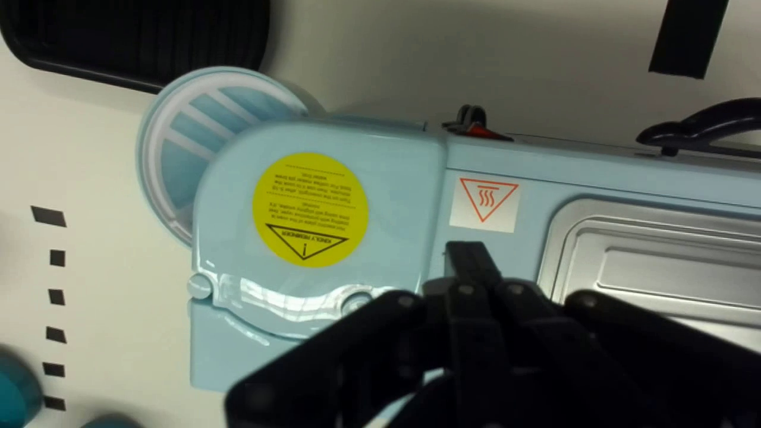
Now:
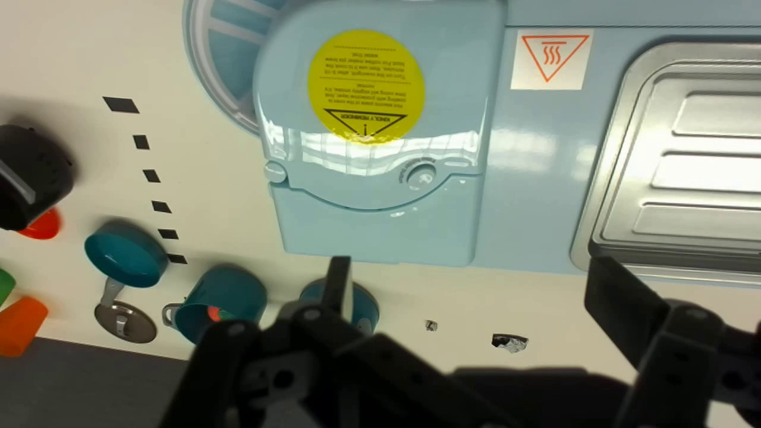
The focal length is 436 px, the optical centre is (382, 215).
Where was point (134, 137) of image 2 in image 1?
[52, 251]
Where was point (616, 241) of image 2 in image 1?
hidden
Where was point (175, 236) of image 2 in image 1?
[61, 373]
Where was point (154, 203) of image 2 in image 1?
[49, 330]
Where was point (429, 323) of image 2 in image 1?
out of view
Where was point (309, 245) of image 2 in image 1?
[220, 378]
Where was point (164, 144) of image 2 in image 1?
[84, 263]
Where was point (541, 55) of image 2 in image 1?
[477, 197]
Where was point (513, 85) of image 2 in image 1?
[452, 222]
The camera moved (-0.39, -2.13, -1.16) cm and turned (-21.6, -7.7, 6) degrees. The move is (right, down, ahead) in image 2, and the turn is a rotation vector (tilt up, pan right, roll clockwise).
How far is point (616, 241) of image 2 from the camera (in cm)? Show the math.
Same point in image 1: hidden, so can't triangulate
Estimated depth ≈ 28.7 cm
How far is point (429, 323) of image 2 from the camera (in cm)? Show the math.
Same point in image 1: out of view, so can't triangulate
Estimated depth ≈ 63.9 cm
